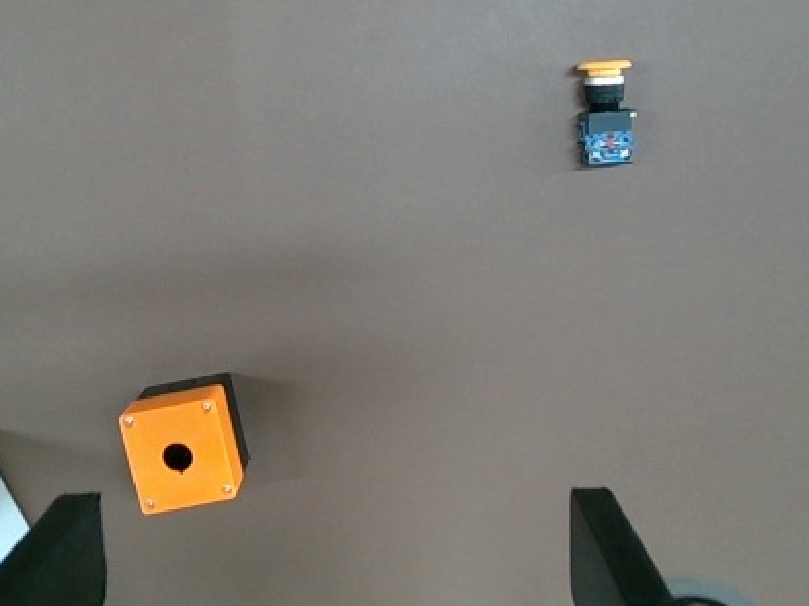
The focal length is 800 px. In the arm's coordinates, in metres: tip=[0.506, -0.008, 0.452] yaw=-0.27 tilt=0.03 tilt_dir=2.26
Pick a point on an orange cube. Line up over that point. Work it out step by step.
Orange cube: pixel (183, 444)
Spot straight below the gripper: (382, 233)
Gap right in the picture ≈ -0.143 m
Gap up in the picture ≈ -0.144 m
Picture right, in the arm's axes = (cos(yaw), sin(yaw)) = (cos(-0.27), sin(-0.27)) = (0.964, -0.267)
Picture up, in the arm's axes = (-sin(yaw), cos(yaw)) = (0.267, 0.964)
Move = gap right · picture right + gap up · picture up = -0.143 · (0.964, -0.267) + (-0.144) · (0.267, 0.964) = (-0.176, -0.101) m
Target = tip + move = (0.506, -0.008) + (-0.176, -0.101) = (0.330, -0.109) m
Distance to move = √((-0.176)² + (-0.101)²) = 0.203 m
Lined up before the move (within 0.02 m)? 0.203 ≥ 0.02, so no
